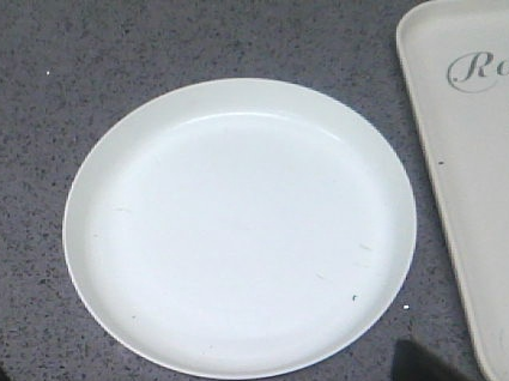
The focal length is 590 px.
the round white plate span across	7.2 in
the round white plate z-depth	12.9 in
